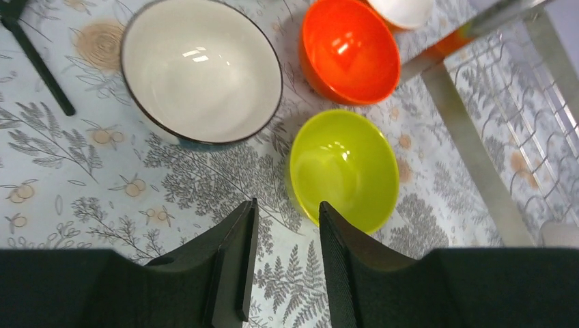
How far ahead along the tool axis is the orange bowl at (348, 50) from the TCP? 20.7 cm
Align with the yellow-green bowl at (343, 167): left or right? right
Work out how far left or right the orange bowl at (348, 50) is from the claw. right 6.2 cm
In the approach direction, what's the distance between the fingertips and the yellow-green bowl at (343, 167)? 11.2 cm
